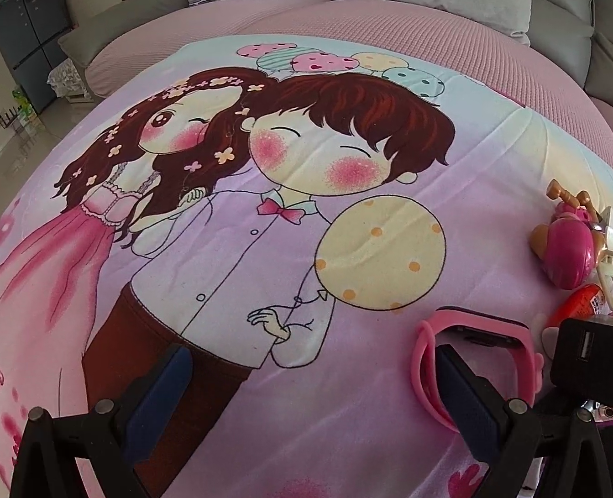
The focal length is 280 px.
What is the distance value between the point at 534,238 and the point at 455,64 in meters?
0.277

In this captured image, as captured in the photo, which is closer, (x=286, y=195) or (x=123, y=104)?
(x=286, y=195)

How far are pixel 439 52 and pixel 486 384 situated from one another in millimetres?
391

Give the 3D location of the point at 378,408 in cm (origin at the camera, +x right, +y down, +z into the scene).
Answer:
(2.8, 6.2, 9.4)

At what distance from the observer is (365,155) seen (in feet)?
0.514

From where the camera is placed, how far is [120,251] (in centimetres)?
13.7

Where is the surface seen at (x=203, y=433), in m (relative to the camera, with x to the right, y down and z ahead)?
(-0.043, 0.075, 0.091)

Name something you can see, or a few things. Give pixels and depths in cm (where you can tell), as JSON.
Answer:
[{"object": "pink watch", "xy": [479, 335], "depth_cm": 9.8}, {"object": "black charger", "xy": [594, 359]}]

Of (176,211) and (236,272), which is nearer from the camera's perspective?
(236,272)

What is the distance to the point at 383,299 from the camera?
118 mm

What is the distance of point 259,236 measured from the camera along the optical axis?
0.139 metres

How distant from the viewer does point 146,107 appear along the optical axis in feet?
0.681

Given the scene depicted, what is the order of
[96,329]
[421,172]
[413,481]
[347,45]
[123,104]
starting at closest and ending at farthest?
[413,481], [96,329], [421,172], [123,104], [347,45]

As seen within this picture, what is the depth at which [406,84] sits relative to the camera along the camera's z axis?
20.1 centimetres

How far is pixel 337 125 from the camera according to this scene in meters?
0.170

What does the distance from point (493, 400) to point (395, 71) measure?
0.263 meters

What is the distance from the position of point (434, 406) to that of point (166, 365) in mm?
104

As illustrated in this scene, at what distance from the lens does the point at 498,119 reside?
0.592 feet
